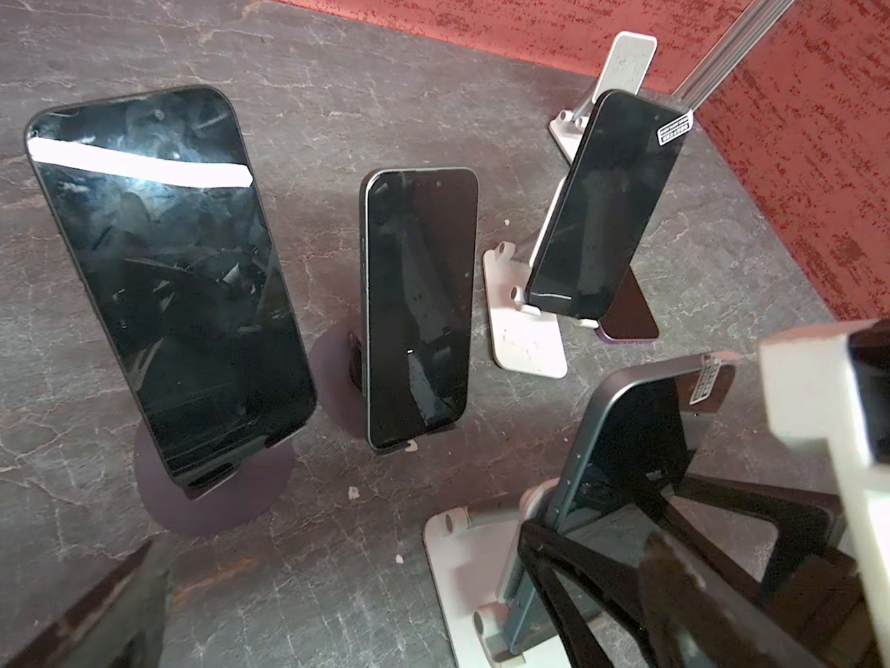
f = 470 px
To grasp the dark phone at x=623, y=163, the jaws have to slide right.
In the left-right direction, the round stand at x=330, y=355 is displaced from the claw by 52 mm to the left.
Right now, the white sticker at x=679, y=125 is 322 mm from the gripper tips.
